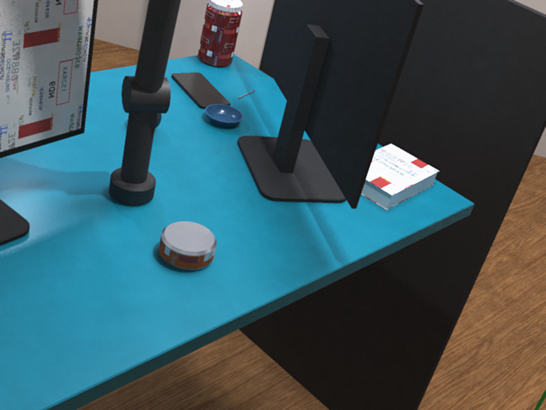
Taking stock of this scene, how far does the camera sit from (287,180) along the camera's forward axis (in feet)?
4.785

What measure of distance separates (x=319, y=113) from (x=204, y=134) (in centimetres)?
28.2

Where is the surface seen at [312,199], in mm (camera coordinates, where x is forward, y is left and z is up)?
(1427, -70, 9)

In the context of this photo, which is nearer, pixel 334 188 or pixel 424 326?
pixel 334 188

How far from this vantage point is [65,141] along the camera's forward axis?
1421 millimetres

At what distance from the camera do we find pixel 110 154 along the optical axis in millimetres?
1420

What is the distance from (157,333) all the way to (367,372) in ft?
3.722

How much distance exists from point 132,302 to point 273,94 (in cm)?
80.5

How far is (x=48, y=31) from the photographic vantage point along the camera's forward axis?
3.678 ft

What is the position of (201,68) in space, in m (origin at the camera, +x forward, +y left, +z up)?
(1.817, 0.163, 0.311)

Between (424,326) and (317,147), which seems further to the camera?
(424,326)

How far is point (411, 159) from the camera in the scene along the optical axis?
158.9 cm

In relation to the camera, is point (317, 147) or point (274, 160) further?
point (274, 160)

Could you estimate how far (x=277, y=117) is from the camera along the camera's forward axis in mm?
1694

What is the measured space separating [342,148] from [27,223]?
50.3cm

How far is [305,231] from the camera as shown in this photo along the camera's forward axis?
53.06 inches

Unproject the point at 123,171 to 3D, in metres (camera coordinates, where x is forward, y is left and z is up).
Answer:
(1.287, 0.242, 0.055)

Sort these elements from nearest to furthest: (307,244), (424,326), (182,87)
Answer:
(307,244) → (182,87) → (424,326)

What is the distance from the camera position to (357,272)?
6.643ft

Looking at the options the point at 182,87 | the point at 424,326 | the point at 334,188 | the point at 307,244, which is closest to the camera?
the point at 307,244

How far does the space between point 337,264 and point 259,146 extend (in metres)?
0.355

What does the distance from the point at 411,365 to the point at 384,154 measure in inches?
25.53

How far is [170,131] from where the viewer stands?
153.8cm
